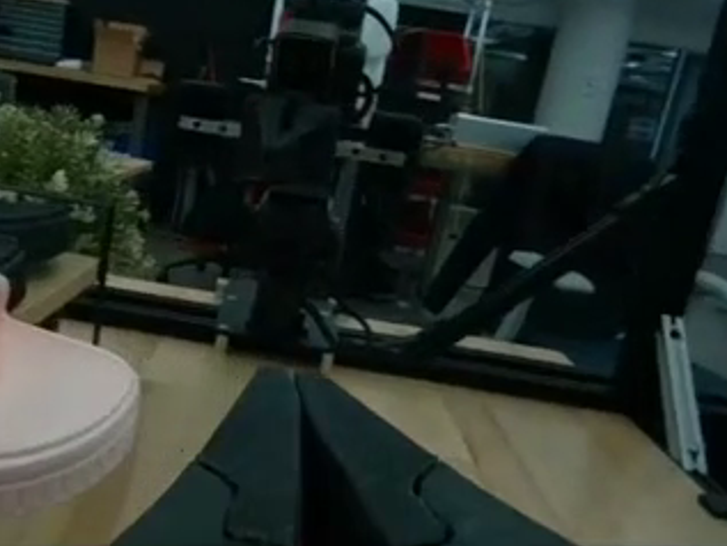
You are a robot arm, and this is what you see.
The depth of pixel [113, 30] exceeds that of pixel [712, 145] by 3817 mm.
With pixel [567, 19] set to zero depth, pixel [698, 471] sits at -4475 mm.
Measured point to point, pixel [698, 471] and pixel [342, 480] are 729 mm apart.
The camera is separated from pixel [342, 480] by 77 mm.
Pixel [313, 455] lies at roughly 85 mm from the camera.
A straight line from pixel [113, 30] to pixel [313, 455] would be 5042 mm long.
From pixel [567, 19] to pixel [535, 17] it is 205 mm.
